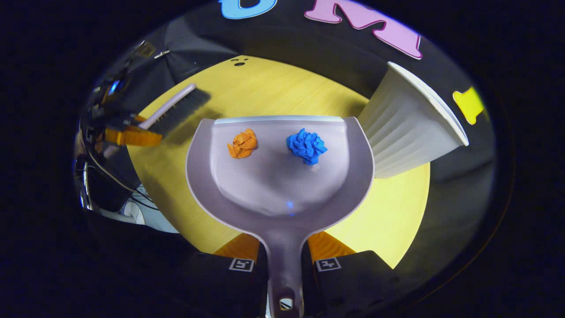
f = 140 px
1. Give me the width of the blue wad seen at (307, 145), please.
(A) 1.9 cm (B) 4.3 cm (C) 1.3 cm (D) 2.9 cm
(B)
